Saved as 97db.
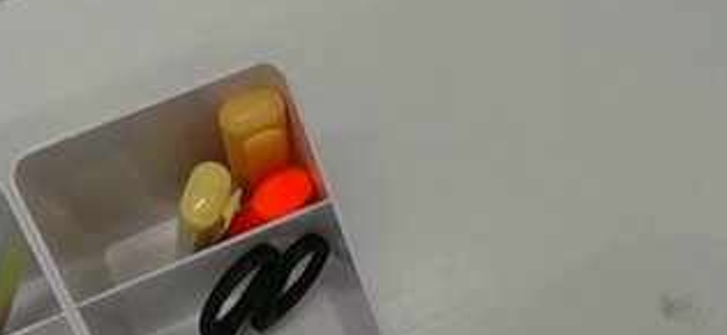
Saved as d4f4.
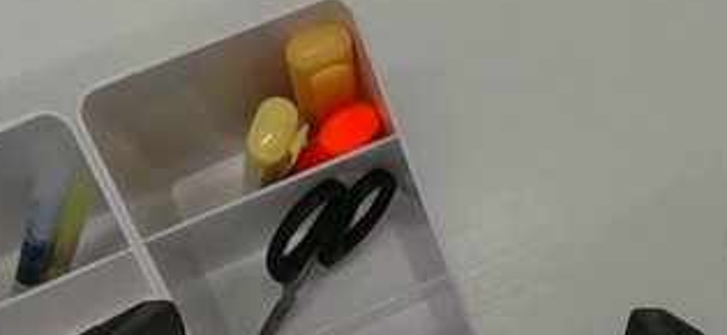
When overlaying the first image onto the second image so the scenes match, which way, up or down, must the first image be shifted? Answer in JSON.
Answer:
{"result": "up"}
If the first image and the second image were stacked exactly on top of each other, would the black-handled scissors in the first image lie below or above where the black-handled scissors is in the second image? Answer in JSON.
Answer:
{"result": "below"}
